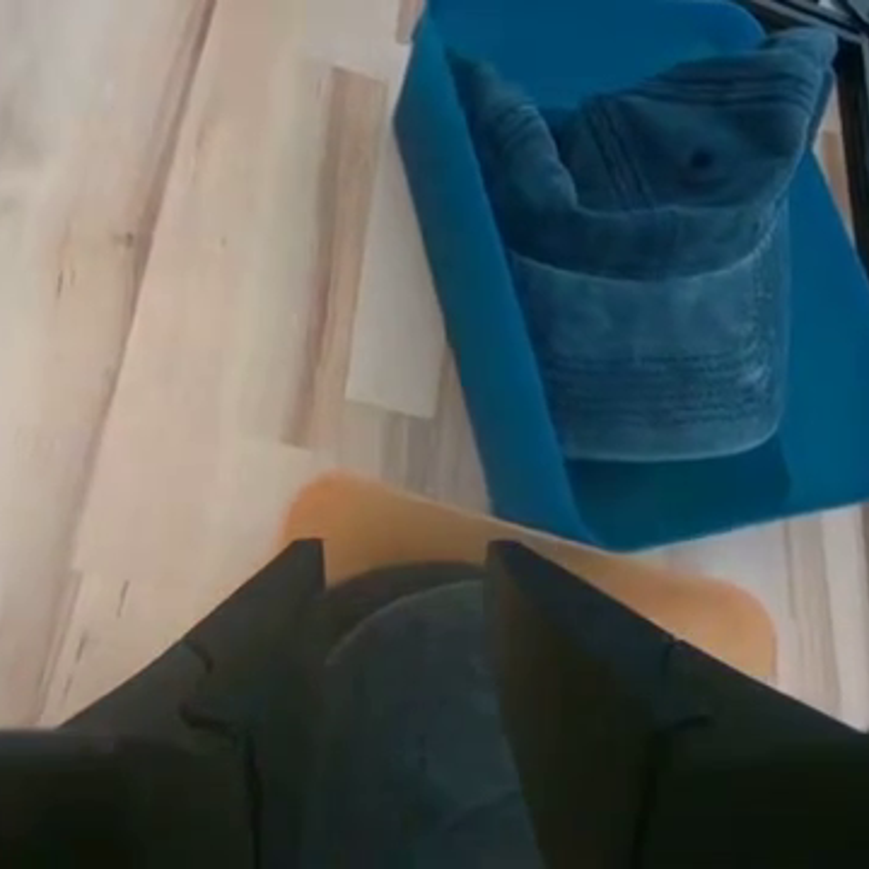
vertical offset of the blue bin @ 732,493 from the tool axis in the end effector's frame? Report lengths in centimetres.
down by 9.9
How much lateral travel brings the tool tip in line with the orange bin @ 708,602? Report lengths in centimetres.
right by 12.4
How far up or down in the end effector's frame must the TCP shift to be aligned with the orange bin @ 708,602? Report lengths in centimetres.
down by 10.1
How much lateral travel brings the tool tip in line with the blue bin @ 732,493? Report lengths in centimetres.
right by 17.7
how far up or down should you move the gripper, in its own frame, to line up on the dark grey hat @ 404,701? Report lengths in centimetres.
down by 10.3
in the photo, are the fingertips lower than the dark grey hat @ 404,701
Nope
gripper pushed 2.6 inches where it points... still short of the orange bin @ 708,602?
Yep
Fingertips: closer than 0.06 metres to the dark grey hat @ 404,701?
Nope
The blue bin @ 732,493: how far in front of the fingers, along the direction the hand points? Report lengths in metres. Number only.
0.245
